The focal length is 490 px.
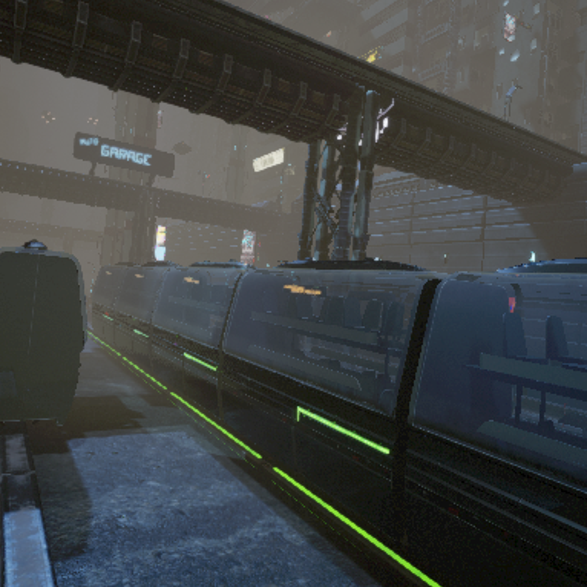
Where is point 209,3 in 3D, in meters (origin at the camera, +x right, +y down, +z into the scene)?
(-2.32, -8.08, 13.51)

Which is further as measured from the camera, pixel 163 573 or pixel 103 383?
pixel 103 383

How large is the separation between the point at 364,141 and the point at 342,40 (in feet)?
169

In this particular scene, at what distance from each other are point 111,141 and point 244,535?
117 feet

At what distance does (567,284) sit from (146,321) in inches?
849

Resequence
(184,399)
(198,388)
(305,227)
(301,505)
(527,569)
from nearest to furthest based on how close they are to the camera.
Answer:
(527,569)
(301,505)
(198,388)
(305,227)
(184,399)

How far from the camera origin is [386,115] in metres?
18.3

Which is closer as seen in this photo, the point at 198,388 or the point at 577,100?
the point at 198,388

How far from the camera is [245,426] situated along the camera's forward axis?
14.4 m

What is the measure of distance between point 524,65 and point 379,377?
40.1 m

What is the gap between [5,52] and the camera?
13.5 m

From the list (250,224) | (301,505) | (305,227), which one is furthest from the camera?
(250,224)

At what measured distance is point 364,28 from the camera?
5632 centimetres

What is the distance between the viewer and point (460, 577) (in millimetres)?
7765

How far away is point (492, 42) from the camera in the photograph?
43.9m

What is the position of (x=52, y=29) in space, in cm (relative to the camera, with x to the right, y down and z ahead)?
(-612, -674, 1251)

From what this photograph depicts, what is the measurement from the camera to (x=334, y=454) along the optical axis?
34.3 ft

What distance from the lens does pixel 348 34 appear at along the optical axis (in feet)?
200

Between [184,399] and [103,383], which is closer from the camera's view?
[184,399]

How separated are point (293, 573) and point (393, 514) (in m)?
2.37

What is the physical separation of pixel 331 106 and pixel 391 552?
1339 centimetres

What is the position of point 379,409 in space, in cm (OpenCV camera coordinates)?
(167, 224, 949)

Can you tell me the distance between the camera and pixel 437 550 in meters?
8.11
